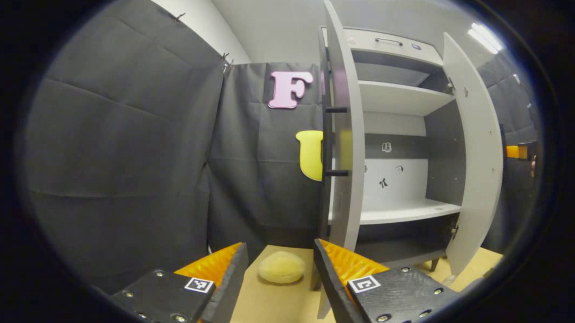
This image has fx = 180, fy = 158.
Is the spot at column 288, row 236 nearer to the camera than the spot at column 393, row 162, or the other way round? the spot at column 393, row 162
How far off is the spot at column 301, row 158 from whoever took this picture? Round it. ~0.96 m
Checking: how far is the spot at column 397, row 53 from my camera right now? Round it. ~0.43 m
